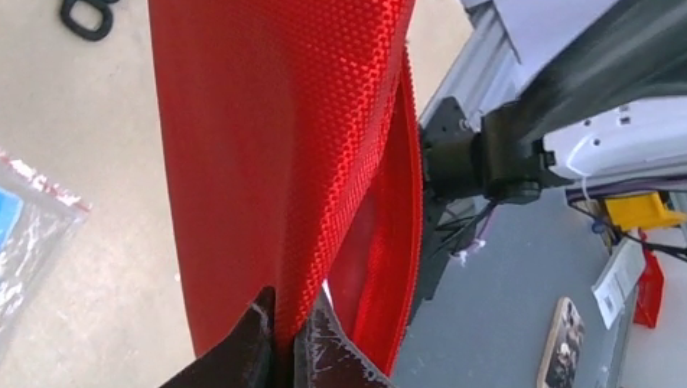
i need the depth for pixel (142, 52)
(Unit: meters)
0.418
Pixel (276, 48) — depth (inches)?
4.5
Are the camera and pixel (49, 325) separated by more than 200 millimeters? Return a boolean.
True
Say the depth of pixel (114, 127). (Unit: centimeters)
39.5
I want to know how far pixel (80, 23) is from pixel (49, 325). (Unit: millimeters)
186
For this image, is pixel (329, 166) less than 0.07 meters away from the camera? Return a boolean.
False
